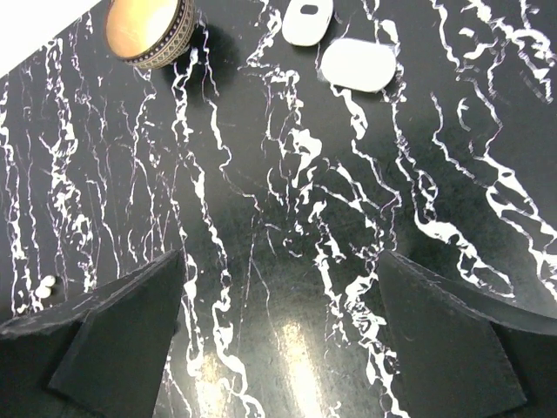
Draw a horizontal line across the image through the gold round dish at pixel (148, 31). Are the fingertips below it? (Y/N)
Y.
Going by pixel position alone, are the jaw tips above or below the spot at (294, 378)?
The jaw tips appear above the spot at (294, 378) in the photo.
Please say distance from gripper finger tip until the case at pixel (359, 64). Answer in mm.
222 millimetres from the fingertips.
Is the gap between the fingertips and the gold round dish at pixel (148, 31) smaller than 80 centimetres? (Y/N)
Y
